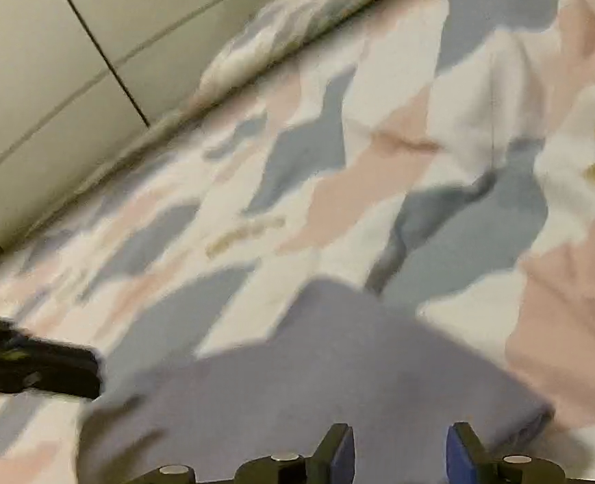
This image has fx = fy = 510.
> What is the distance between the camera and point column 491, row 314?
~26 cm
> Can you tell if point column 572, row 453 is closer to the camera than point column 68, row 119?
yes
> How far from the camera would you say point column 411, row 414 is?
~18 cm
> I'm trying to figure out if point column 395, row 73 or point column 114, row 175 is closer to the camera. Which?
point column 395, row 73
> How far does point column 65, row 117 lie from the point of view of this shot?
~201 cm
> Now find how far point column 68, row 119 is from point column 572, row 453.
~224 cm
